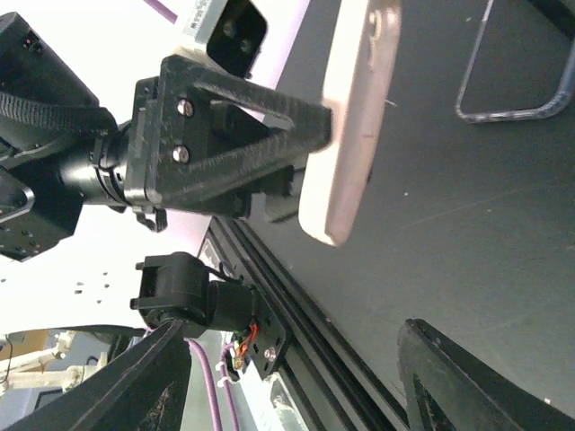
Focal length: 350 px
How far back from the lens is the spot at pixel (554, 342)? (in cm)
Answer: Depth: 18.9 centimetres.
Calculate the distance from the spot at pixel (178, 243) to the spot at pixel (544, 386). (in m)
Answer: I get 0.658 metres.
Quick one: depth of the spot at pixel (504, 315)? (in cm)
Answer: Depth: 21.3 centimetres.
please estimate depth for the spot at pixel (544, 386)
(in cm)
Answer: Roughly 18.7 centimetres.
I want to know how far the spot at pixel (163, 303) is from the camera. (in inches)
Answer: The depth is 14.7 inches.
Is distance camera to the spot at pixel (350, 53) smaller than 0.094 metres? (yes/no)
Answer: no
